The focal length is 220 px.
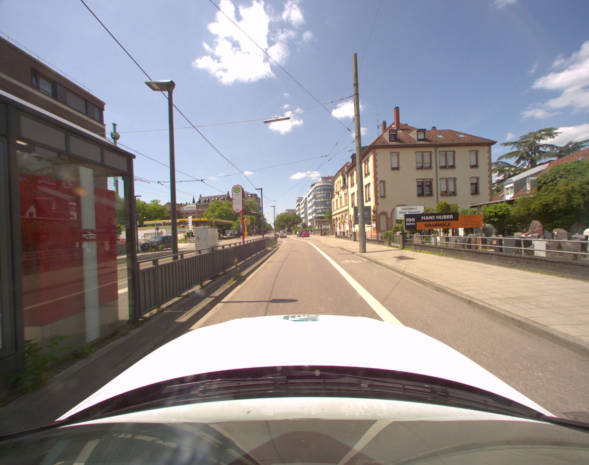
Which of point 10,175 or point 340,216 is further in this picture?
point 340,216

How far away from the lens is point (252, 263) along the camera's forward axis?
9849 mm

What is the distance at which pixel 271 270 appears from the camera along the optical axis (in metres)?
8.64

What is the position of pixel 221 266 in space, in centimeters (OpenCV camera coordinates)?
(-234, 109, 718)

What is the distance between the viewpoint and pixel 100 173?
3.39 metres

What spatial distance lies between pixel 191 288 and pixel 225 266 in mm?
2335

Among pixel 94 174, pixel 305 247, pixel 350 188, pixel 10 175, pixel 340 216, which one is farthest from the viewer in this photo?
pixel 340 216

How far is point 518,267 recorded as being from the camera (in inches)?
255

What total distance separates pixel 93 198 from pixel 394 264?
350 inches

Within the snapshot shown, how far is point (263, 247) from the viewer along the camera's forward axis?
50.9ft

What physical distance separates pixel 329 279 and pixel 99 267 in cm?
546

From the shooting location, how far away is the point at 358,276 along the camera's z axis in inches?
280

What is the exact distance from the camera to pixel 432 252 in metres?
10.7

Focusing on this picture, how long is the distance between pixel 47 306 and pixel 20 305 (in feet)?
1.13

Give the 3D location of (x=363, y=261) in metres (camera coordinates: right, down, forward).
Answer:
(3.34, 1.36, 10.69)

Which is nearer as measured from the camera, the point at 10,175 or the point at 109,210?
the point at 10,175

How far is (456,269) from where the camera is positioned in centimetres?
715

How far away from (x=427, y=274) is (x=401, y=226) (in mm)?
10211

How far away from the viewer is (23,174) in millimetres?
2121

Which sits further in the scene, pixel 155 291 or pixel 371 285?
pixel 371 285

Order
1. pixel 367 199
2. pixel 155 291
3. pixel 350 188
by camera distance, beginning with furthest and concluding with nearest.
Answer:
pixel 350 188 > pixel 367 199 > pixel 155 291

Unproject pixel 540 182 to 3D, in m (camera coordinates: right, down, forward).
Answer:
(17.37, -3.50, 15.29)

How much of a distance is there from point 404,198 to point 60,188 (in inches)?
1155
